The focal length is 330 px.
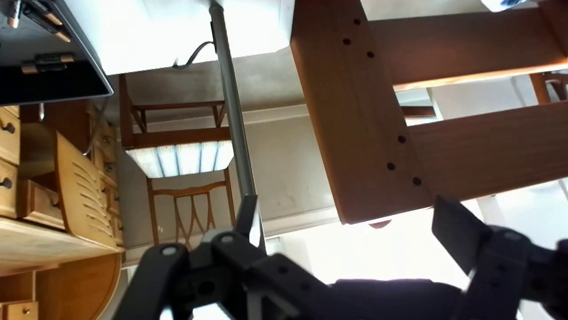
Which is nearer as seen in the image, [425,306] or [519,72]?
[425,306]

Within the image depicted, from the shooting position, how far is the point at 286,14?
439 millimetres

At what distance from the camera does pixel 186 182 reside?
1659mm

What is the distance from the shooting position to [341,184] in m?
0.42

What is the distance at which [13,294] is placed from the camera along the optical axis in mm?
1420

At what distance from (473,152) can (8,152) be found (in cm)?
109.9

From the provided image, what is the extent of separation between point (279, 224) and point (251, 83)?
30.28 inches

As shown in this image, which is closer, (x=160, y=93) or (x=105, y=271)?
(x=105, y=271)

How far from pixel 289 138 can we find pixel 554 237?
1.35 m

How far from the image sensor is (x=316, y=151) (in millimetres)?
1920

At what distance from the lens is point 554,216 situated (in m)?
1.48

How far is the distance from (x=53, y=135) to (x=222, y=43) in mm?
955

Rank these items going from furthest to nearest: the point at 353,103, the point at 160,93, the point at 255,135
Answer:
1. the point at 255,135
2. the point at 160,93
3. the point at 353,103

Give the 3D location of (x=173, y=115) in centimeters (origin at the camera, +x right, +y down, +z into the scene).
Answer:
(-60.5, -25.3, 175.2)

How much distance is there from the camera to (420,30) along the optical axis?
0.59m

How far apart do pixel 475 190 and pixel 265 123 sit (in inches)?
60.53

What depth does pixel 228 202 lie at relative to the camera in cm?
167.8

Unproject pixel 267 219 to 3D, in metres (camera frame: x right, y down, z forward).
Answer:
(-0.102, 0.306, 1.750)

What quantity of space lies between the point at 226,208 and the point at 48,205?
81.2cm

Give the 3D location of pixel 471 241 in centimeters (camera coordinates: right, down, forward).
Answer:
(7.3, 3.1, 12.8)

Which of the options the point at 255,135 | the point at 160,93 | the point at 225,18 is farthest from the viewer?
the point at 255,135

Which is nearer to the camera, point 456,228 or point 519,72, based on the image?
point 456,228

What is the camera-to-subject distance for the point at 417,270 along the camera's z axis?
182.5cm
